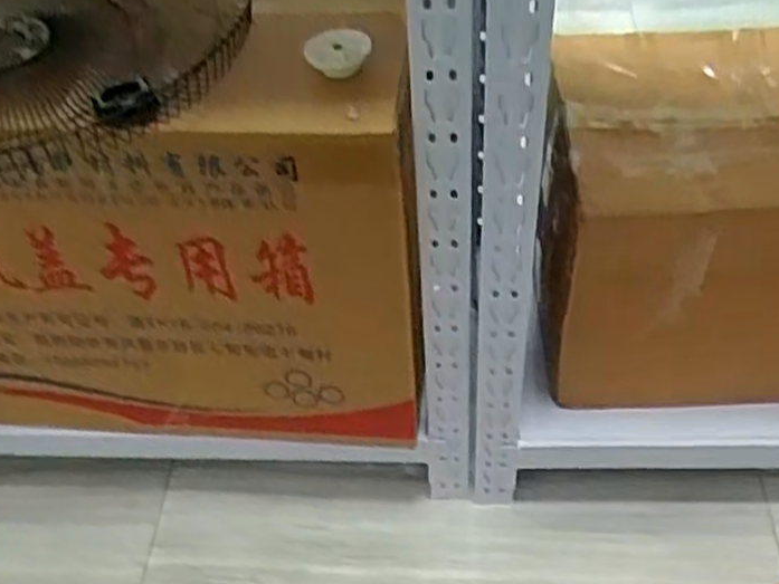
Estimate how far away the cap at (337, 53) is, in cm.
79.7
